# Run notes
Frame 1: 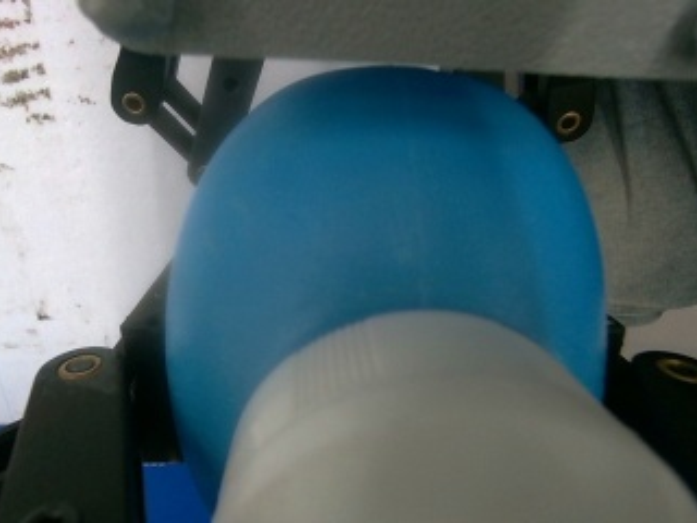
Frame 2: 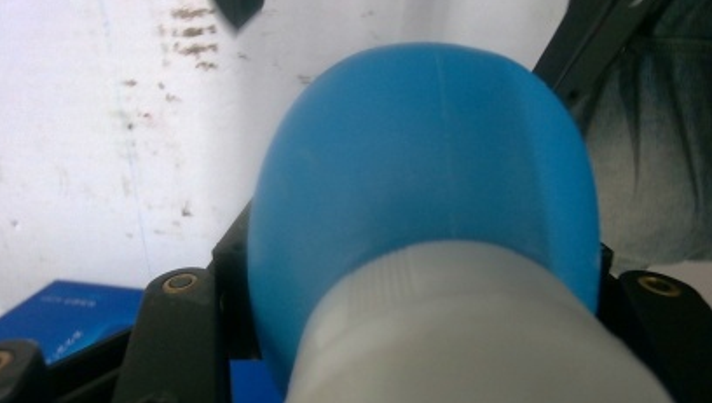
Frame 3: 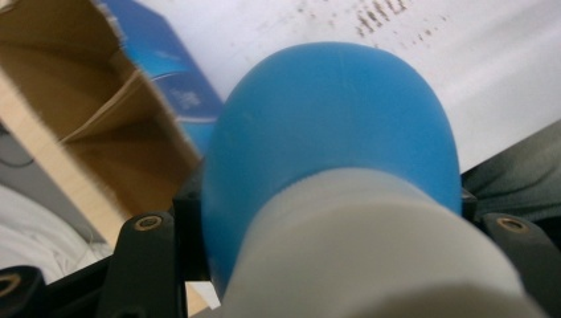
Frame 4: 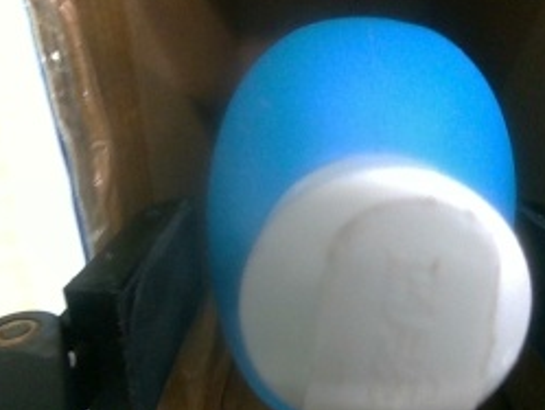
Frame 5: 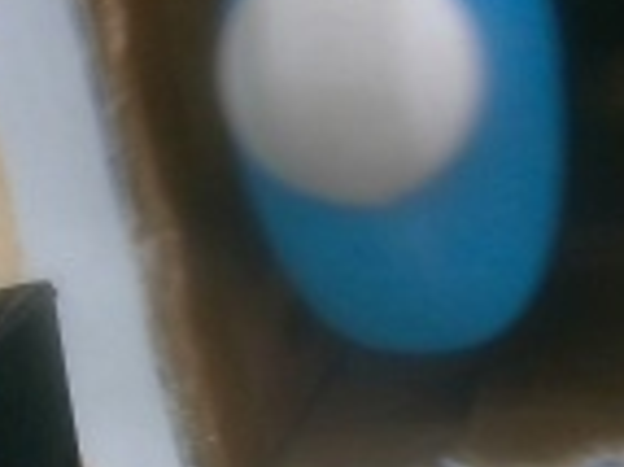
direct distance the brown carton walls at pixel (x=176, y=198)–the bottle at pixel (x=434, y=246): 1.9 inches.
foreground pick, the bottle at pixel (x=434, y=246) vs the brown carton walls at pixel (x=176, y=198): The bottle.
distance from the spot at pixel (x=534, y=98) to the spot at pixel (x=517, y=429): 2.3 inches.
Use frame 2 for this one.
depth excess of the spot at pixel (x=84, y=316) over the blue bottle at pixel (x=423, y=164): 8.6 inches.
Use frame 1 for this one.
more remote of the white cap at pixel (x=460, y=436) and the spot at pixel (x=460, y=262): The spot at pixel (x=460, y=262).
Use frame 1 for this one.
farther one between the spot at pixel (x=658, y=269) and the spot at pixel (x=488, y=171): The spot at pixel (x=658, y=269).
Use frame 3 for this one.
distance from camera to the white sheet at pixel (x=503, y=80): 13.8 inches.
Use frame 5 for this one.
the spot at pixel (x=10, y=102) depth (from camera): 14.0 inches.
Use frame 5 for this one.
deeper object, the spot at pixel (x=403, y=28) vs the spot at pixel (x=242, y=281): The spot at pixel (x=242, y=281).
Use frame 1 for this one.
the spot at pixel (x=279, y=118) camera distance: 3.2 inches.
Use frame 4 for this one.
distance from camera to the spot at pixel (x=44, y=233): 10.9 inches.
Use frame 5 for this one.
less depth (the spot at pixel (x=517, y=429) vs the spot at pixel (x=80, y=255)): The spot at pixel (x=517, y=429).
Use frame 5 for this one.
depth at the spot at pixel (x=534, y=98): 5.5 inches.
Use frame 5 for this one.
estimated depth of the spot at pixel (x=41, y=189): 14.2 inches.
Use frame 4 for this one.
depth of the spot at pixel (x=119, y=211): 3.1 inches.
